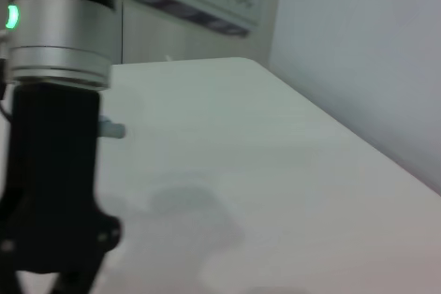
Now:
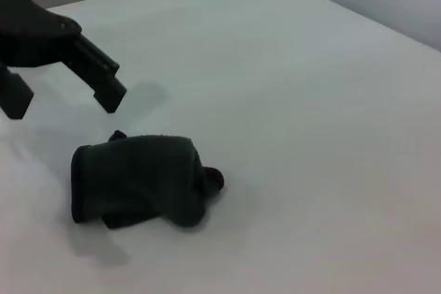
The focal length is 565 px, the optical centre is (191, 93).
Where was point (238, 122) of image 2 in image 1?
[213, 227]
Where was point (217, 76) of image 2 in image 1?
[200, 173]
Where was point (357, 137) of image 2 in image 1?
[331, 264]
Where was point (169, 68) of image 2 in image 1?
[152, 157]
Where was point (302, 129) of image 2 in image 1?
[278, 246]
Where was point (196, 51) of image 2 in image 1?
[182, 143]
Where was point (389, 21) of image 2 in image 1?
[377, 141]
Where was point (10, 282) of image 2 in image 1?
out of view
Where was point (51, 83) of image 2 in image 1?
hidden
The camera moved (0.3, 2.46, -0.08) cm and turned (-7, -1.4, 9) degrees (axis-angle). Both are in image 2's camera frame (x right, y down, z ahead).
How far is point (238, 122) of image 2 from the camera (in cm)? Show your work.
Same point in image 1: (213, 227)
Lens distortion: small
Corrected for the turn = (213, 227) rotated by (7, 1.4, -9) degrees = (241, 150)
Disparity in y = 150 - 122 = 28 px
Pixels from centre = 150 - 93 = 57 px
Depth = (focal length * move down - pixels from centre * move ahead) / disparity = (565 * 2.46 - 57 * (-0.08)) / 28 = (1389.9 - (-4.56)) / 28 = 1394.46 / 28 = 49.8 cm
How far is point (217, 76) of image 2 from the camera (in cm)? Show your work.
Same point in image 1: (200, 173)
Lens distortion: small
Corrected for the turn = (200, 173) rotated by (7, 1.4, -9) degrees = (221, 100)
Disparity in y = 100 - 76 = 24 px
Pixels from centre = 100 - 93 = 7 px
Depth = (focal length * move down - pixels from centre * move ahead) / disparity = (565 * 2.46 - 7 * (-0.08)) / 24 = (1389.9 - (-0.56)) / 24 = 1390.46 / 24 = 57.9 cm
